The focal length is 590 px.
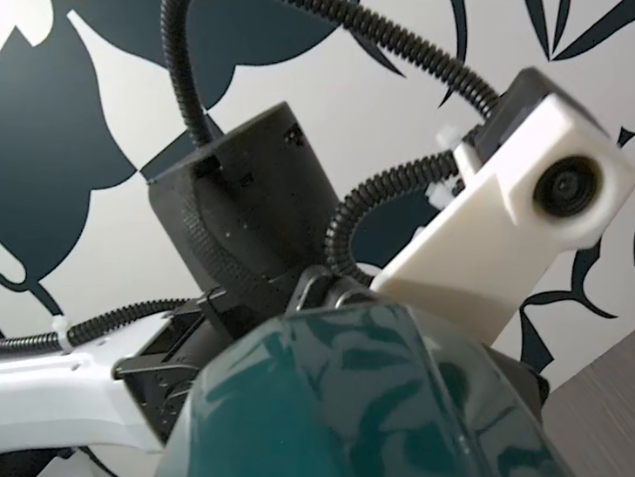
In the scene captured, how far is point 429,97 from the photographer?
2.169ft

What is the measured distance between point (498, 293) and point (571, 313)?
1.906 ft

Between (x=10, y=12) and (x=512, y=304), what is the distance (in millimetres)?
624

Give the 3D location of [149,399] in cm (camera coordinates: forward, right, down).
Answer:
(31.2, -8.3, 7.9)

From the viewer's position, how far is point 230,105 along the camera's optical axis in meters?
0.672

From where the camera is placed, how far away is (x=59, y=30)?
666mm

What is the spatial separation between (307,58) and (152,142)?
18.2 cm

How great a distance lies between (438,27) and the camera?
25.53 inches

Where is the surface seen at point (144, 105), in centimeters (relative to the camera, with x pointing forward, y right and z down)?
(67.5, -16.8, -12.0)

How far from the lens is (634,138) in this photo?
0.659 meters

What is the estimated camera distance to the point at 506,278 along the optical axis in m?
0.188

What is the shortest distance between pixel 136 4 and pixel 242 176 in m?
0.474

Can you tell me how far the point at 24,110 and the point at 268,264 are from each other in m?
0.522

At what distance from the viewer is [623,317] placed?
2.302 ft

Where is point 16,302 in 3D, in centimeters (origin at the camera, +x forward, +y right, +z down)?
(71.9, -32.2, 7.4)

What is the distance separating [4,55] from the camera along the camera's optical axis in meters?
0.673

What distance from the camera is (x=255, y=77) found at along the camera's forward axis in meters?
0.666
